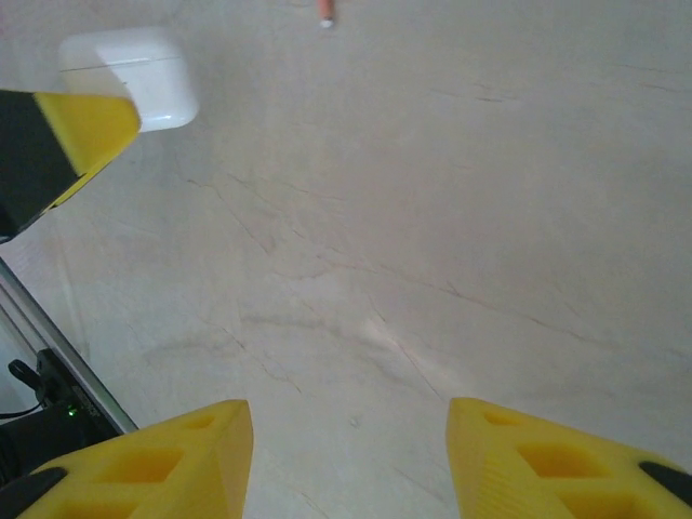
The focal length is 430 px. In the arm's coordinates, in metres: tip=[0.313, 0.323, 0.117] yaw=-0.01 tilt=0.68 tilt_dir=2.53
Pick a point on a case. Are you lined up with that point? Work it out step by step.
Case: at (130, 76)
Going straight down, the gripper lands at: (483, 322)
Error right in the picture ≈ -0.137 m
Error up in the picture ≈ 0.111 m
Picture right, in the arm's axes = (cos(yaw), sin(yaw)) = (cos(-0.01), sin(-0.01)) = (1.000, -0.010)
Picture up, in the arm's axes = (-sin(yaw), cos(yaw)) = (0.010, 1.000)
Move = error right × picture right + error up × picture up = -0.137 × (1.000, -0.010) + 0.111 × (0.010, 1.000) = (-0.136, 0.112) m
New position = tip + move = (0.313, 0.323) + (-0.136, 0.112) = (0.177, 0.435) m
Length of the move = √((-0.136)² + 0.112²) = 0.176 m
Lined up (within 0.02 m)? 0.176 ≥ 0.02, so no
